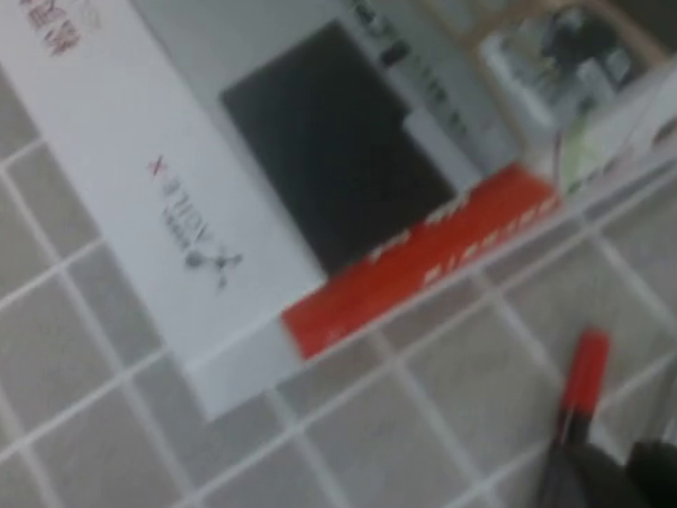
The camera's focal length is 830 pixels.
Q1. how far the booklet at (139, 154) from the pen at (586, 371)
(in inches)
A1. 6.5

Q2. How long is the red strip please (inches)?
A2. 3.8

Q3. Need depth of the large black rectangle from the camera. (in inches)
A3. 11.1

